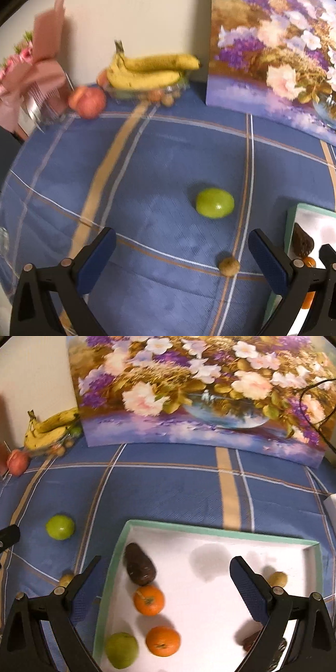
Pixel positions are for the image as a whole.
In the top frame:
- how far away is the red apple at 88,102 from the camera in this shot
Give it in centimeters.
= 30.3
- Give me the depth of the small brown fruit at 229,266. Give it in centimeters.
= 15.2
- For this image, determine the depth of the green apple at 214,203. Give it in centimeters.
= 18.0
- Roughly how far is the green apple at 214,203 from the red apple at 88,102 in the actual scene in centimeters?
= 32.7
- Which one is deeper in the image, the point at 148,245 or the point at 91,198?
= point at 91,198
- How far is the point at 170,124 from me, looking through this camera in centimeters?
= 29.0
- Depth check: which is nearer the camera, the point at 115,266 or the point at 224,59?
= point at 115,266
- How far is it from the point at 148,245 over to the small brown fruit at 229,266 in centimeters?
= 10.7
